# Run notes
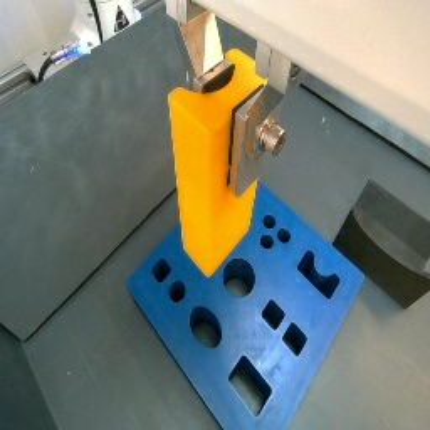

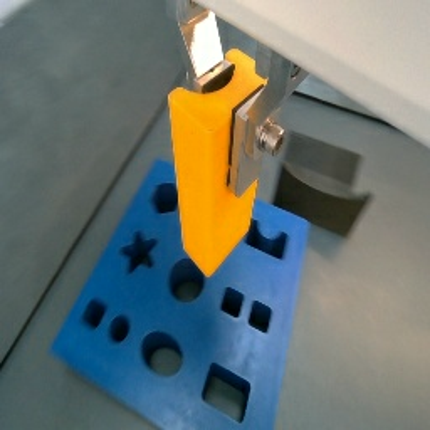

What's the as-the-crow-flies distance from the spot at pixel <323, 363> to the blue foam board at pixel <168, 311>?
approximately 0.190 m

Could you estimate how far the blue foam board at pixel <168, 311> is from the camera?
approximately 0.289 m

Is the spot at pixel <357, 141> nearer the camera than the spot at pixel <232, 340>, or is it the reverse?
the spot at pixel <232, 340>

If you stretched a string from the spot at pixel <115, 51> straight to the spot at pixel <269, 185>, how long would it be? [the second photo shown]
approximately 0.294 m

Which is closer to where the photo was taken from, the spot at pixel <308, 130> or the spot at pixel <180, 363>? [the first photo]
the spot at pixel <180, 363>

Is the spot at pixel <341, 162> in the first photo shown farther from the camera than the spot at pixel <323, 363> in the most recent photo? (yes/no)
yes

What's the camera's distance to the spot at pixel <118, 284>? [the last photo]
approximately 0.302 m

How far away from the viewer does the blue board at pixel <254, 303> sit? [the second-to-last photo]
approximately 0.335 m

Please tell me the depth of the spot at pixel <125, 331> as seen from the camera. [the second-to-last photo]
approximately 0.372 m

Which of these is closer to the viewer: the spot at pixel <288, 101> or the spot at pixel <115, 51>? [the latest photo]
the spot at pixel <115, 51>

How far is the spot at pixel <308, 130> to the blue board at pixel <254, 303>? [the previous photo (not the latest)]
approximately 0.332 m

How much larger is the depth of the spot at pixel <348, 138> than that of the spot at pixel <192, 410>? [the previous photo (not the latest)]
approximately 0.199 m

